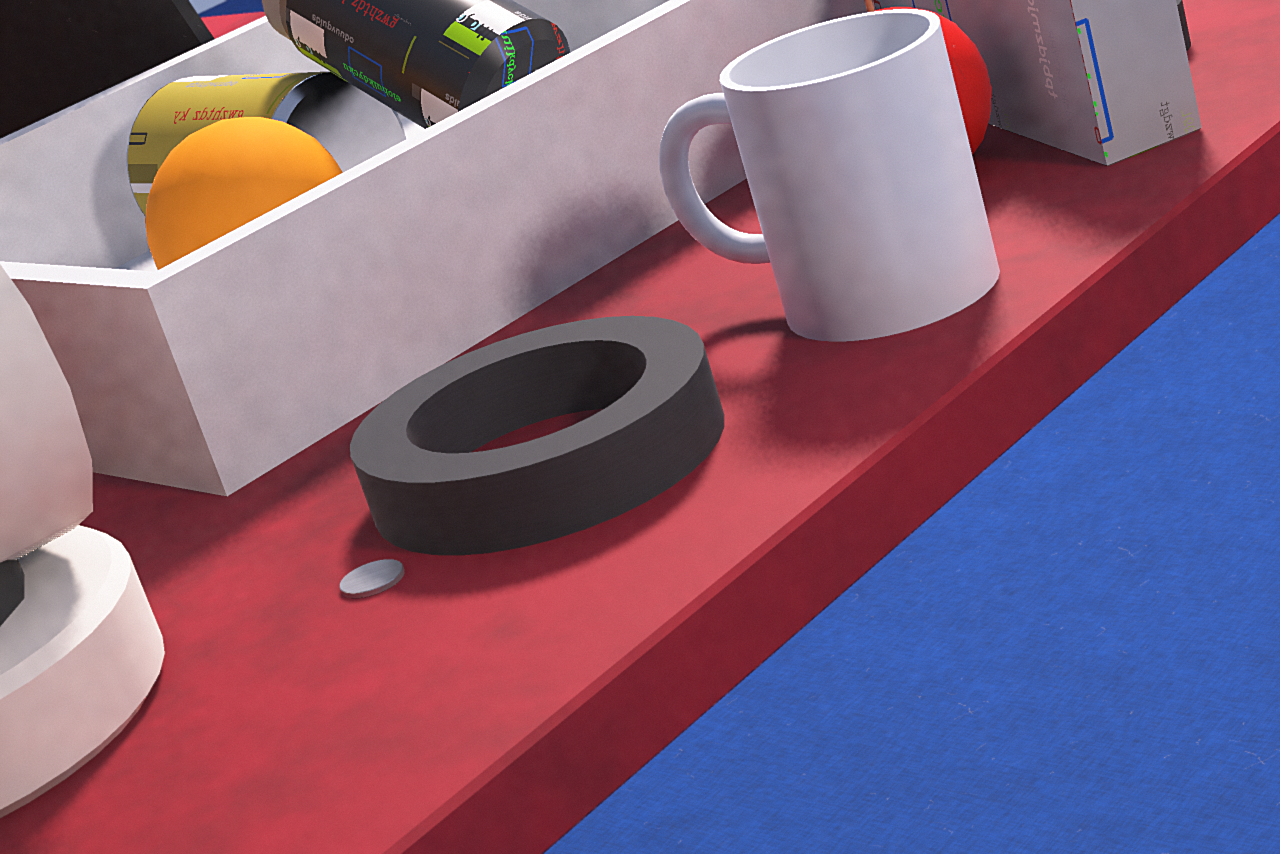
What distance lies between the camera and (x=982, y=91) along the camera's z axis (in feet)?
2.790

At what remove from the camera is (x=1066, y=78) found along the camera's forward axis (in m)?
0.841

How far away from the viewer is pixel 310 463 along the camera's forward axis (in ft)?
2.603

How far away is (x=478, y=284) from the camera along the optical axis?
85.5 centimetres

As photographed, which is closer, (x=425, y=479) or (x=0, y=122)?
(x=425, y=479)

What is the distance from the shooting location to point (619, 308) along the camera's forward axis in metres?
0.847

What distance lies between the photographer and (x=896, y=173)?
2.405ft

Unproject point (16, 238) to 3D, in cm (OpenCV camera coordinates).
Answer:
(-27.2, -8.2, 104.6)

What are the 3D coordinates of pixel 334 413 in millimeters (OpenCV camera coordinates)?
(-104, -5, 815)

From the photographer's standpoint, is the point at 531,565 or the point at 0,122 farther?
the point at 0,122

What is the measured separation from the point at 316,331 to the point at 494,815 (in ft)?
0.904

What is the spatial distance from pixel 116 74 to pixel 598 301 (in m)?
0.422

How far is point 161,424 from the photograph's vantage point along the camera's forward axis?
79.5 centimetres

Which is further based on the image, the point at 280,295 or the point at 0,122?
the point at 0,122

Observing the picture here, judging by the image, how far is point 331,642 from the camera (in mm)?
662

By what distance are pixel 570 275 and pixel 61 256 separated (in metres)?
0.291

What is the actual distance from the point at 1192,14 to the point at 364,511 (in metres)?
0.436
